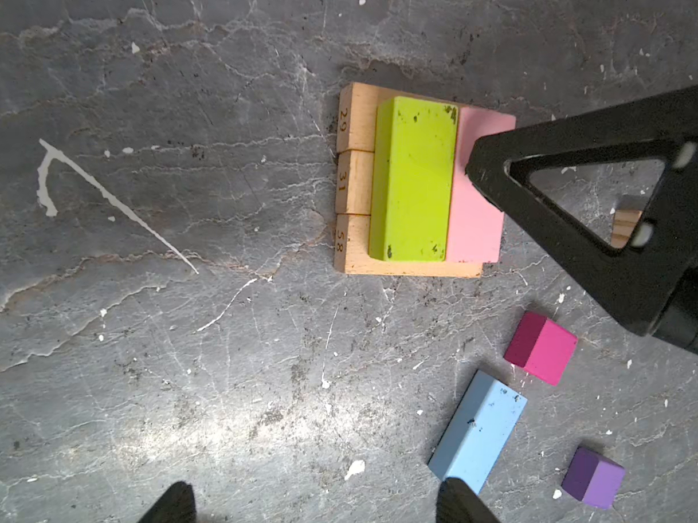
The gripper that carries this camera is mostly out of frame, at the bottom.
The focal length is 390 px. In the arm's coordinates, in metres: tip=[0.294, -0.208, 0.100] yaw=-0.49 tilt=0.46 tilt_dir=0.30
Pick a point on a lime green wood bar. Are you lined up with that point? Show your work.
Lime green wood bar: at (415, 125)
Going straight down, the gripper lands at: (249, 375)
Gap right in the image: about 0.063 m
Gap up in the image: about 0.101 m
Image right, in the arm's axes = (cos(yaw), sin(yaw)) = (cos(-0.49), sin(-0.49)) = (0.882, -0.471)
Image up, in the arm's axes = (-sin(yaw), cos(yaw)) = (0.471, 0.882)
Move = gap right * image right + gap up * image up = 0.063 * (0.882, -0.471) + 0.101 * (0.471, 0.882) = (0.103, 0.059) m
Target = tip + move = (0.294, -0.208) + (0.103, 0.059) = (0.397, -0.149) m
Distance to move = sqrt(0.103^2 + 0.059^2) = 0.119 m
Lined up (within 0.02 m)? 0.119 >= 0.02, so no
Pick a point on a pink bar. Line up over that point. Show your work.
Pink bar: at (476, 220)
Going straight down, the gripper lands at: (249, 375)
Gap right in the image: about 0.096 m
Gap up in the image: about 0.066 m
Image right, in the arm's axes = (cos(yaw), sin(yaw)) = (cos(-0.49), sin(-0.49)) = (0.882, -0.471)
Image up, in the arm's axes = (-sin(yaw), cos(yaw)) = (0.471, 0.882)
Move = gap right * image right + gap up * image up = 0.096 * (0.882, -0.471) + 0.066 * (0.471, 0.882) = (0.116, 0.013) m
Target = tip + move = (0.294, -0.208) + (0.116, 0.013) = (0.410, -0.195) m
Distance to move = sqrt(0.116^2 + 0.013^2) = 0.117 m
Lined up before moving (within 0.02 m)? 0.117 >= 0.02, so no
